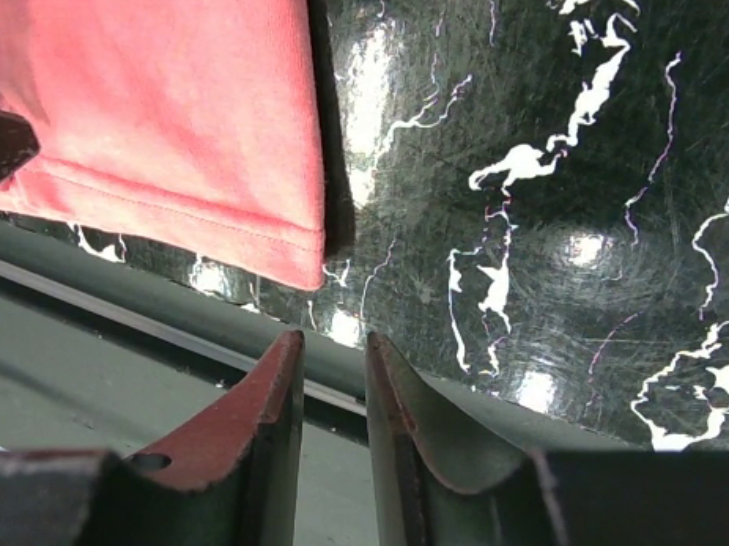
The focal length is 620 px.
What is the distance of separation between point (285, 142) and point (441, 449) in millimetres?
116

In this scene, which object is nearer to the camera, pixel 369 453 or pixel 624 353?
pixel 624 353

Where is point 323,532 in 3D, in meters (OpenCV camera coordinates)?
(-0.018, 0.112, 0.266)

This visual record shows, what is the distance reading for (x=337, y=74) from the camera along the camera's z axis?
167 mm

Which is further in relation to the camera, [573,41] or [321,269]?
[321,269]

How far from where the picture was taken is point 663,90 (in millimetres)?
140

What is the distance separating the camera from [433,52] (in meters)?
0.155

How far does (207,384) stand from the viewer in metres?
0.252

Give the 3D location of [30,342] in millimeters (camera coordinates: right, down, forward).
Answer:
(-161, 33, 289)

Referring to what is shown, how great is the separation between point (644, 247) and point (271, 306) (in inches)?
4.78

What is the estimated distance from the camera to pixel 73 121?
0.662ft

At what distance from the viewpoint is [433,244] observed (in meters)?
0.182

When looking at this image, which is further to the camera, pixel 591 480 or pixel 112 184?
pixel 112 184

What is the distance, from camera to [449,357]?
0.199 meters

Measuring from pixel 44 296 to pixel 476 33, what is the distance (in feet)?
0.745

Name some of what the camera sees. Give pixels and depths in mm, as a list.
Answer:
- pink shirt (147, 59): 181 mm

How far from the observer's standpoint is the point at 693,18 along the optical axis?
13.1 cm

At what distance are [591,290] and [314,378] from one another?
0.354ft
